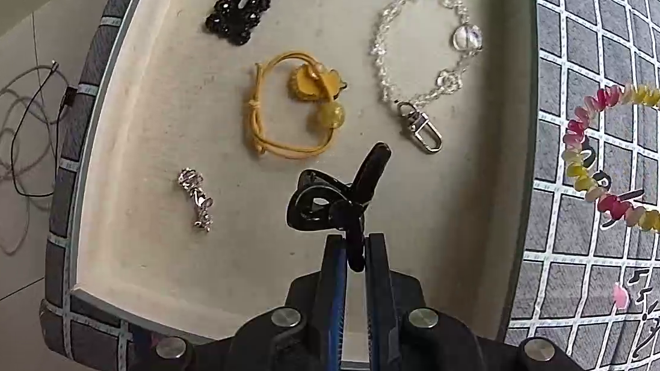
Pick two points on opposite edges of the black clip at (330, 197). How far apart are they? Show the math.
Physical size ~ 2.3 cm
Endpoints: (296, 189), (367, 206)
Size in the image = sqrt((367 - 296)**2 + (206 - 189)**2) = 73 px
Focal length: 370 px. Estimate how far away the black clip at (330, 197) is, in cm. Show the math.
Distance = focal length * physical size / size in the image = 370 * 2.3 / 73 = 11.7 cm
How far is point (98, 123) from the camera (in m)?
0.14
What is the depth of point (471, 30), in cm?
20.7
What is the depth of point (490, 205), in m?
0.20
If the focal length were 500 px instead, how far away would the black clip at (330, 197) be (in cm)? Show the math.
Distance = focal length * physical size / size in the image = 500 * 2.3 / 73 = 15.8 cm
